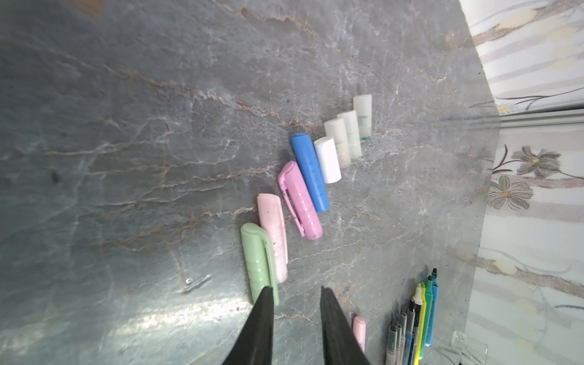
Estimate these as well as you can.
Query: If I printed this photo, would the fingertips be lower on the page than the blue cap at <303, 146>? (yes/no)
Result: yes
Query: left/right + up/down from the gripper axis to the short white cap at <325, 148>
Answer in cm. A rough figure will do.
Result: 2 right, 4 up
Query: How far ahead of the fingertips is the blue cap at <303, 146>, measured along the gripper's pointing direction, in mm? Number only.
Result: 73
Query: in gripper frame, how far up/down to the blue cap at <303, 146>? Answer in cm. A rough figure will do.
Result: 4 up
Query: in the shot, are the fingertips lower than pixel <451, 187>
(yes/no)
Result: yes
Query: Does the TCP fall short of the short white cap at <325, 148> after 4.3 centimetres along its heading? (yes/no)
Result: yes
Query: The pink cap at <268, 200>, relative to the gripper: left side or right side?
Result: left
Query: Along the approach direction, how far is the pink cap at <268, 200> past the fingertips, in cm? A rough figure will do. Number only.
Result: 5
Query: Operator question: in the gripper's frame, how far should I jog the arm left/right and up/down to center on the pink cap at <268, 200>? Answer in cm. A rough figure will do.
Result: 2 left, 2 up
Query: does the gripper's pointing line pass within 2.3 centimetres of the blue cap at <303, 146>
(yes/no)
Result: no
